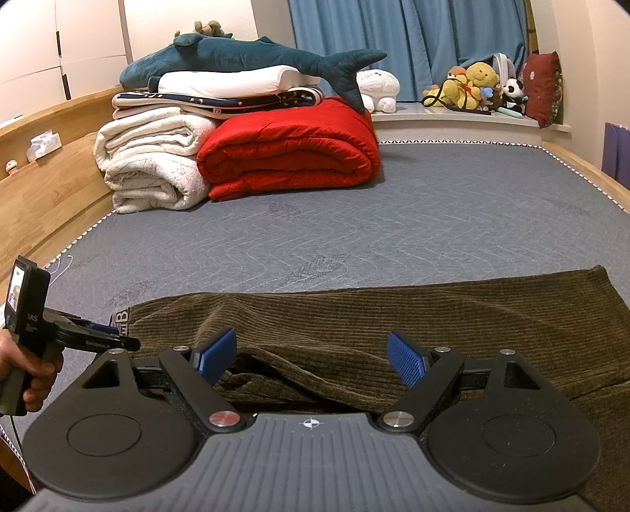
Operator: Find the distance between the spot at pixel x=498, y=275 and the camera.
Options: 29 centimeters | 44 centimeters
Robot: 44 centimeters
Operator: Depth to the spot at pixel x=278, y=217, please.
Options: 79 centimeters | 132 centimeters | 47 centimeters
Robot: 79 centimeters
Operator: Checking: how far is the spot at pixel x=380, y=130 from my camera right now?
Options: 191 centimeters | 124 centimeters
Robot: 124 centimeters
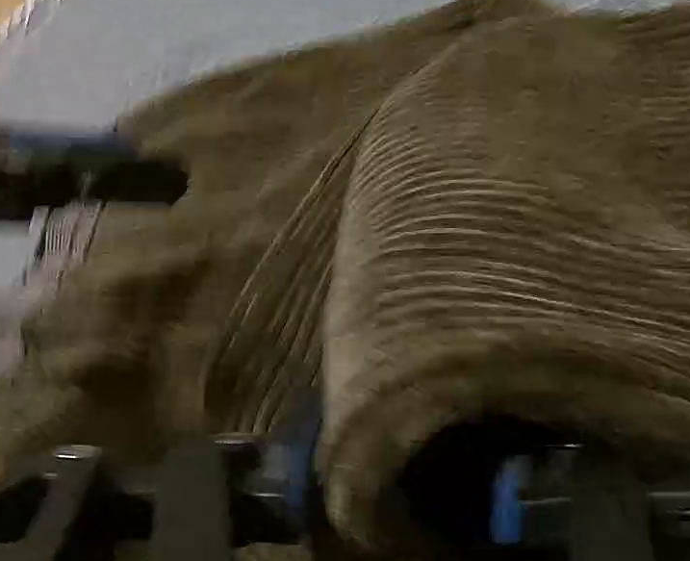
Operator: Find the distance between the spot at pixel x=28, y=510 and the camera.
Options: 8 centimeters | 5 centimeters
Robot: 8 centimeters
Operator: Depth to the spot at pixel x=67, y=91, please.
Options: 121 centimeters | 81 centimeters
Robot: 81 centimeters
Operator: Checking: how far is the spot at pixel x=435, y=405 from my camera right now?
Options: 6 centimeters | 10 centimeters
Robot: 10 centimeters
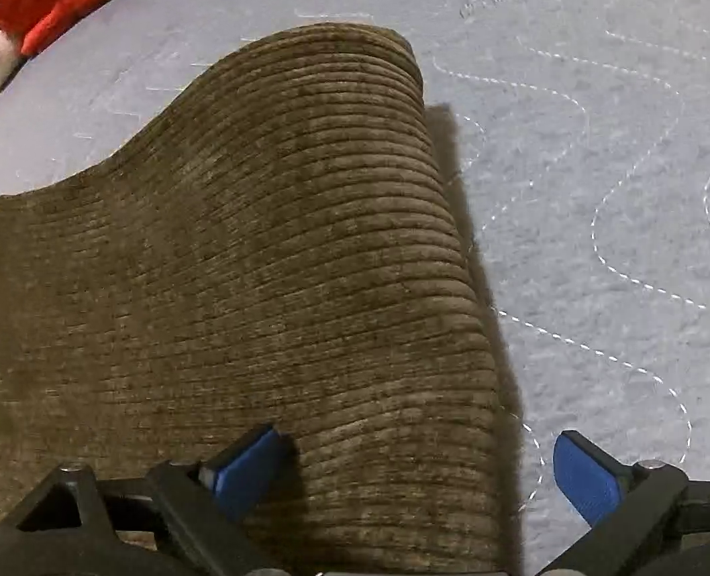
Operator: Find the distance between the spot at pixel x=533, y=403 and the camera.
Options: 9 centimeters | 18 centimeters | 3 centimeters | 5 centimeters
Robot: 18 centimeters
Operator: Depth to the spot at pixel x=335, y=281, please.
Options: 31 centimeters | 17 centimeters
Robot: 17 centimeters
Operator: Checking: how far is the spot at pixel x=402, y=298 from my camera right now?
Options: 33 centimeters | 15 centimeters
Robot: 15 centimeters
